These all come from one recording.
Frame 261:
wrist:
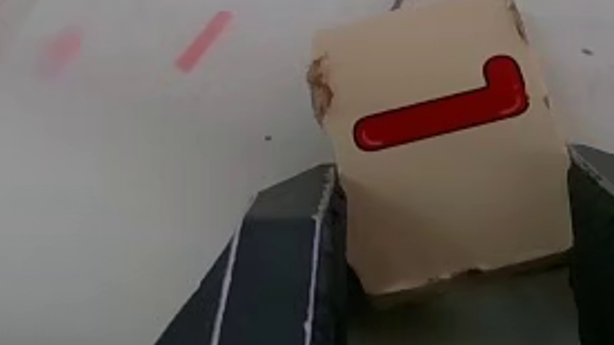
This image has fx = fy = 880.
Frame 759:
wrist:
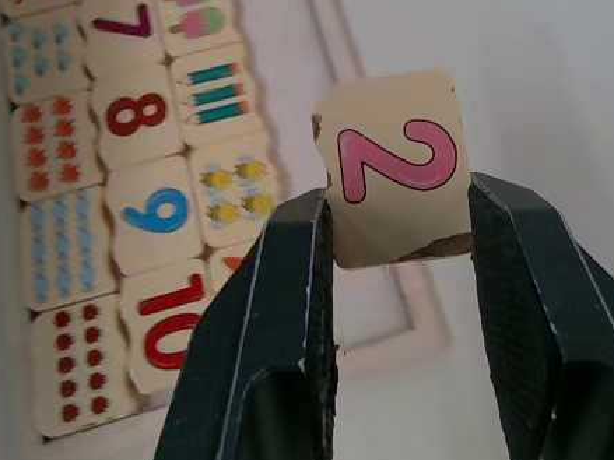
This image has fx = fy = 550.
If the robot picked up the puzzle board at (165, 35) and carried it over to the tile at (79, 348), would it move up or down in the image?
down
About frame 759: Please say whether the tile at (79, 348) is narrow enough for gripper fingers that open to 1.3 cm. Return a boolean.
false
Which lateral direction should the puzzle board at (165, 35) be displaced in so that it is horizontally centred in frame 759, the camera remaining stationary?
right
